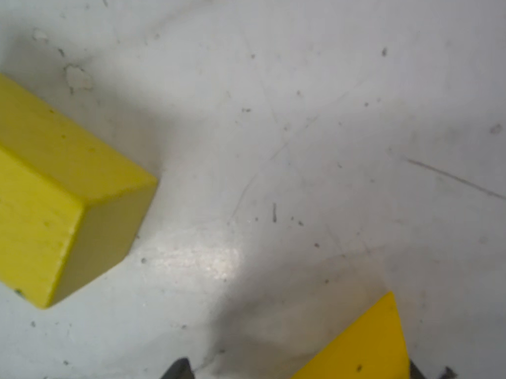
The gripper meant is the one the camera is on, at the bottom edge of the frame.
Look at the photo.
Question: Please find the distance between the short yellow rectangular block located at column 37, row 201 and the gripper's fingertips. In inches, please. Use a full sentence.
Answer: Measured at the fingertips, my distance to the short yellow rectangular block located at column 37, row 201 is 3.0 inches.

